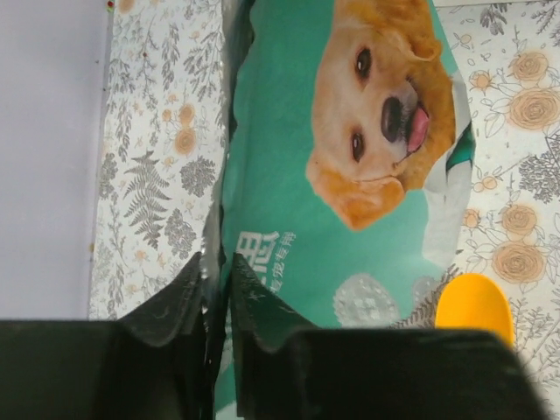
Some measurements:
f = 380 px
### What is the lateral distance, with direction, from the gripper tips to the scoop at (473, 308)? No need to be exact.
right: 23 centimetres

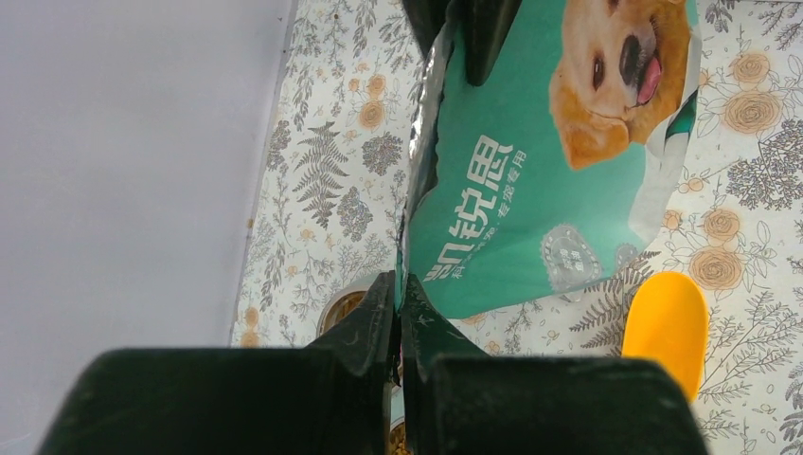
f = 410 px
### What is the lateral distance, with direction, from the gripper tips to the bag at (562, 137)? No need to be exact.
right: 7 centimetres

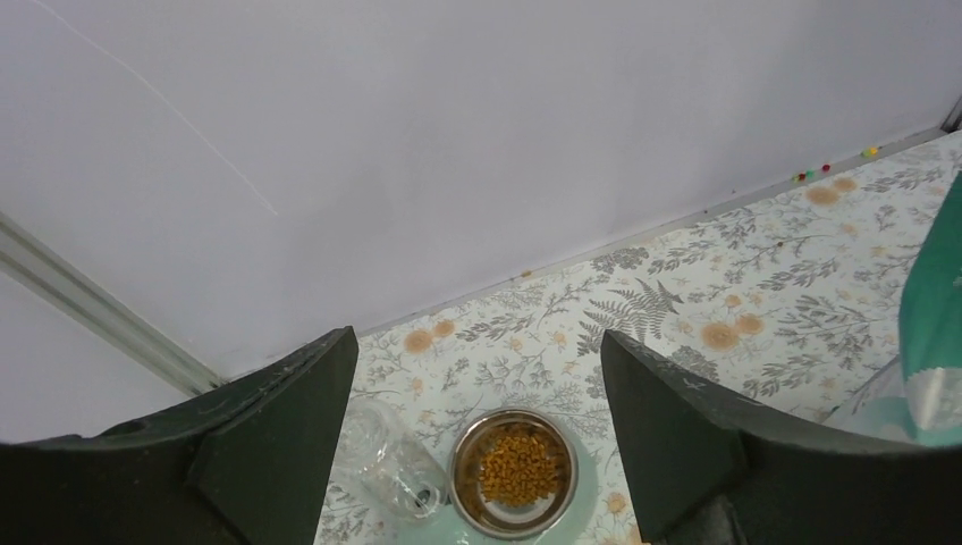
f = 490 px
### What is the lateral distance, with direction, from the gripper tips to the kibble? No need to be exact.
right: 4 centimetres

